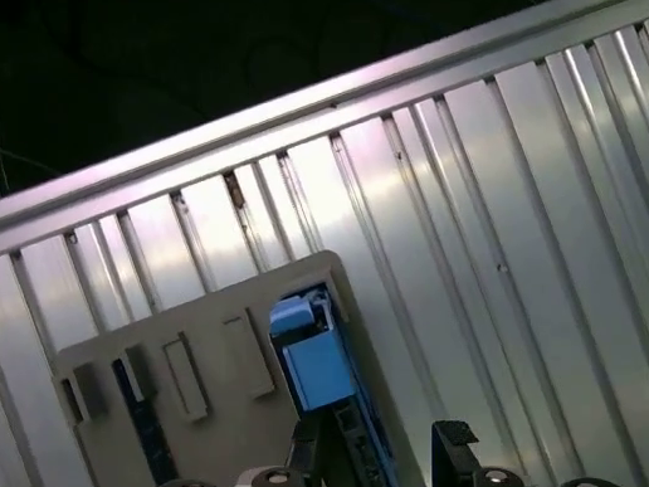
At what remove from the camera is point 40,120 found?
121.7cm

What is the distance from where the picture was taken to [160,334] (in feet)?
1.122

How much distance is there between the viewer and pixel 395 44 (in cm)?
120.3

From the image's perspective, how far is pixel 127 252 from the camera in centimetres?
35.6

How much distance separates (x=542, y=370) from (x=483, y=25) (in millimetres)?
252

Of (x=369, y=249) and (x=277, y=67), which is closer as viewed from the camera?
(x=369, y=249)

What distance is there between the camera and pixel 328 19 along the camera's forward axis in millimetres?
1206

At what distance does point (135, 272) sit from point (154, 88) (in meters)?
0.981

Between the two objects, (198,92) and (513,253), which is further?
(198,92)

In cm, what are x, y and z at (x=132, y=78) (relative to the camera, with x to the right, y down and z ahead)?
(-45.7, -39.4, 121.3)

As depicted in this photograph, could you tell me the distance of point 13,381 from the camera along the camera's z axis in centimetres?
35.2

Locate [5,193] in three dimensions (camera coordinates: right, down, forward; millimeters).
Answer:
(-757, -119, 1212)

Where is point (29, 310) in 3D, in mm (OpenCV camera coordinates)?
(-207, 47, 356)

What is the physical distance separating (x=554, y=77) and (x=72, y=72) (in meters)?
1.191

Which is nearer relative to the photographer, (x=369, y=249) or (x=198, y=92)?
(x=369, y=249)

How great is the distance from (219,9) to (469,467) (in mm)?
1284

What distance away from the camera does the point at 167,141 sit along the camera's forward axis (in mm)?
357

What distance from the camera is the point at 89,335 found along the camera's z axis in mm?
352

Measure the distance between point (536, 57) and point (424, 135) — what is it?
3.92 inches

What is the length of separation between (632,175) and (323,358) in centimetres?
29.1

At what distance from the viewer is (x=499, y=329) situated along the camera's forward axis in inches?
13.74
